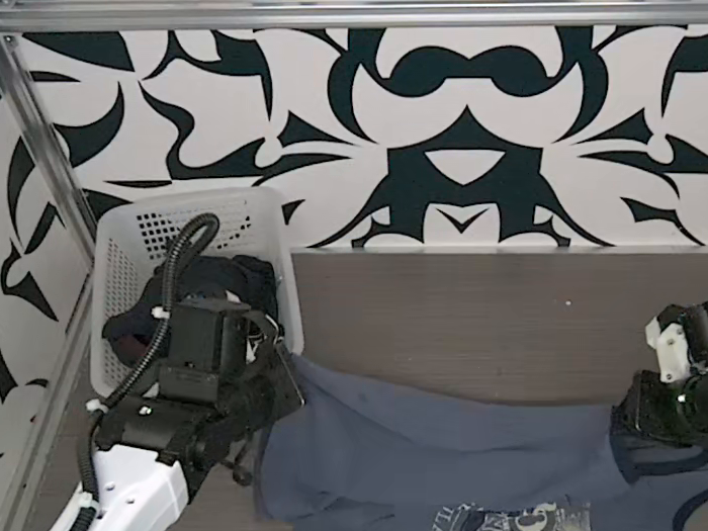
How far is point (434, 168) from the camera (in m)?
1.171
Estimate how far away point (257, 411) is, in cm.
70.3
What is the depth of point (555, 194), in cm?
121.0
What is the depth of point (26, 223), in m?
1.083
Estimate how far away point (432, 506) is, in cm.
92.8
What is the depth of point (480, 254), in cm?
126.5
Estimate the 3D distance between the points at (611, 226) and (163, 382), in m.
0.836
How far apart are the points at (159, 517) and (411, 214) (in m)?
0.785
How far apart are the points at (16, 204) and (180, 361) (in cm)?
61.5
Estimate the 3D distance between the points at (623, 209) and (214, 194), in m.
0.643
